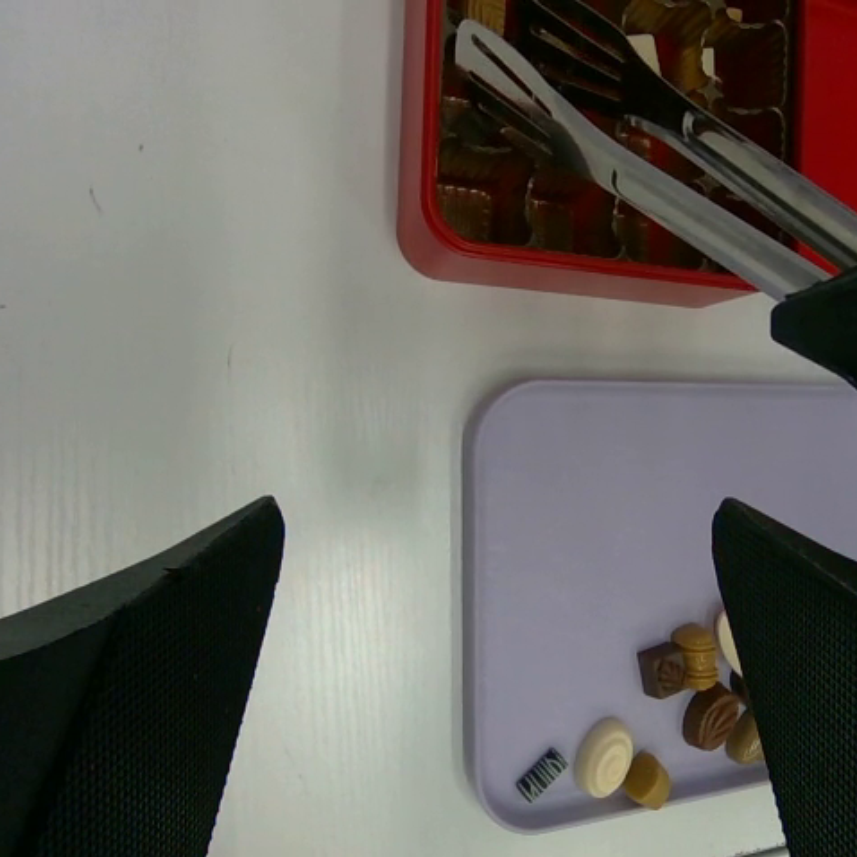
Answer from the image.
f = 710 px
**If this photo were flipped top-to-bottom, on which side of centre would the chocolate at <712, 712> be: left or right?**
right

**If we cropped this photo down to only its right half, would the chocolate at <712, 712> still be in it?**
yes

